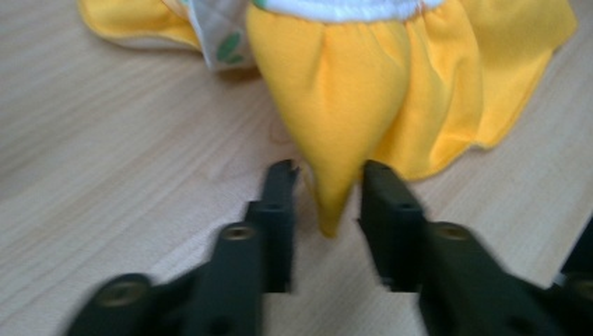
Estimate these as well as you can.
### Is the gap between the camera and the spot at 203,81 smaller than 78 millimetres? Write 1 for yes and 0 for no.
0

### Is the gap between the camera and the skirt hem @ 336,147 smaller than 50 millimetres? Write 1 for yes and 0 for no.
0

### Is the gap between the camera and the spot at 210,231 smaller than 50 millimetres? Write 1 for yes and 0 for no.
0

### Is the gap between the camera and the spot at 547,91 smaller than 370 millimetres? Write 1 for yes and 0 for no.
1

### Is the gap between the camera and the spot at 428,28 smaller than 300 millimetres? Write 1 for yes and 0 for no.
1

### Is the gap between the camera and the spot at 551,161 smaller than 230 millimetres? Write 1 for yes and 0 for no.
1

